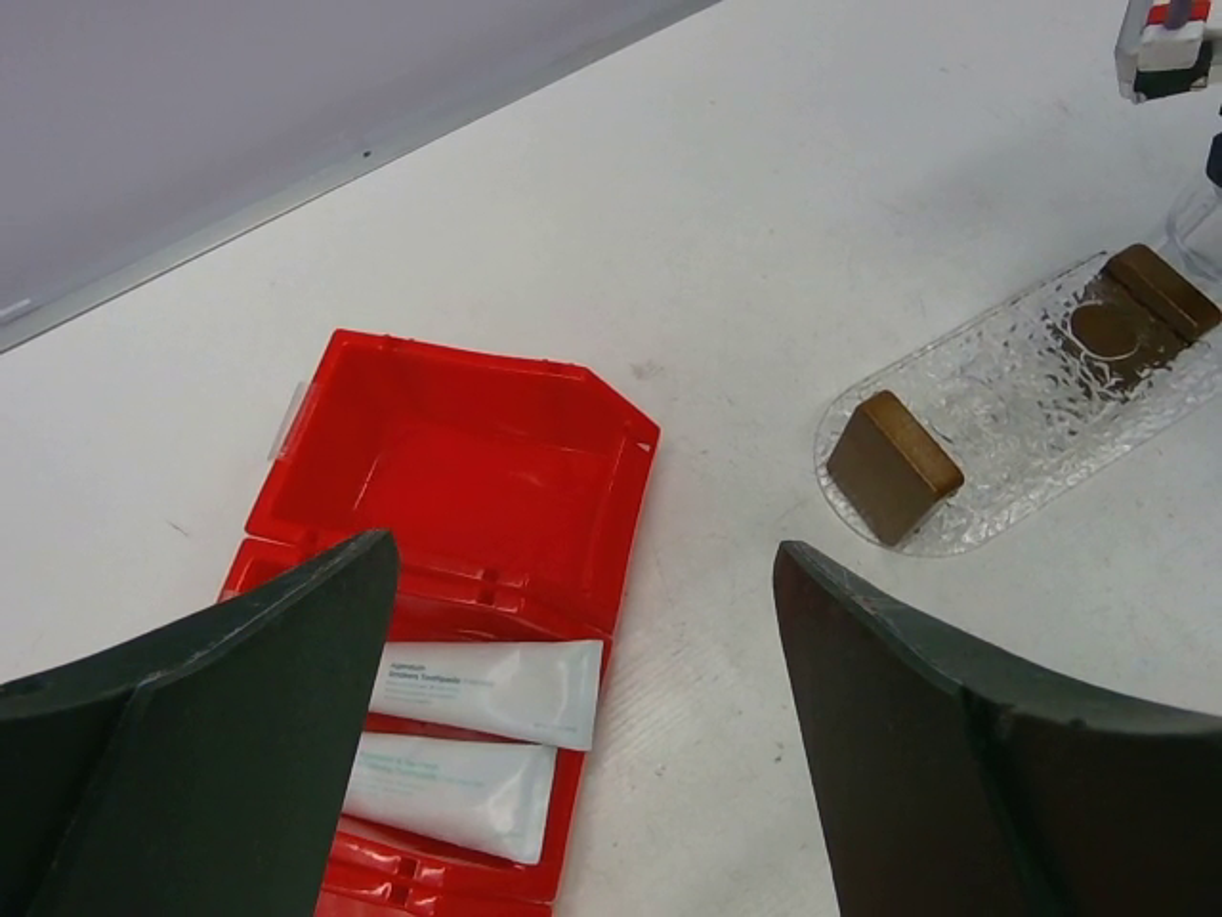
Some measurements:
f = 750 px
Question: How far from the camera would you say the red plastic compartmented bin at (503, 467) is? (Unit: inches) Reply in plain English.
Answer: The camera is separated from the red plastic compartmented bin at (503, 467) by 17.5 inches.

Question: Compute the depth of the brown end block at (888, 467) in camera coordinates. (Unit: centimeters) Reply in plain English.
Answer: The depth of the brown end block at (888, 467) is 36.7 centimeters.

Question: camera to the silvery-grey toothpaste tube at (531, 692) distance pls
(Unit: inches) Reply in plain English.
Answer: The distance from the camera to the silvery-grey toothpaste tube at (531, 692) is 13.5 inches.

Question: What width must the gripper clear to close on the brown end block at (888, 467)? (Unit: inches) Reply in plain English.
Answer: In reality, the brown end block at (888, 467) is 2.3 inches wide.

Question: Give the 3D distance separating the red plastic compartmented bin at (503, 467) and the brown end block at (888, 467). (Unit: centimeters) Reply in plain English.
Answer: The distance separating the red plastic compartmented bin at (503, 467) and the brown end block at (888, 467) is roughly 21.4 centimeters.

